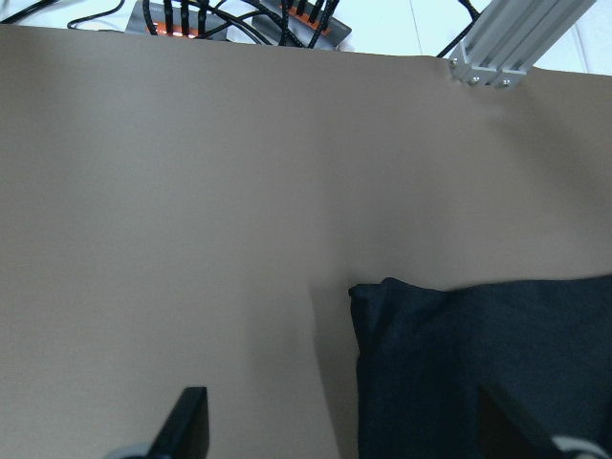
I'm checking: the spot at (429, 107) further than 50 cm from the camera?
Nope
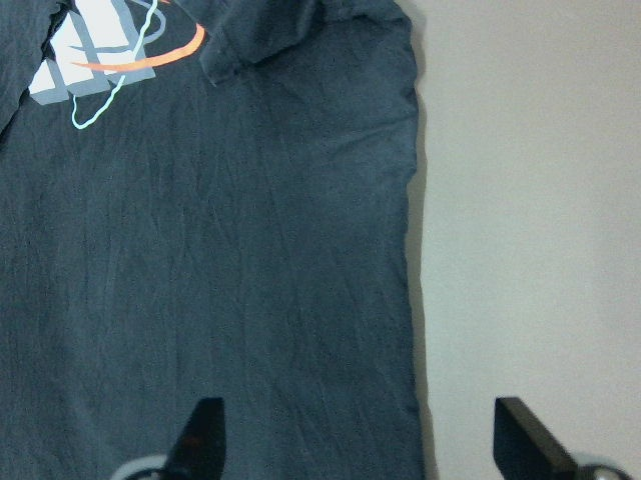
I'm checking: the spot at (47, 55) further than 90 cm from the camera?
Nope
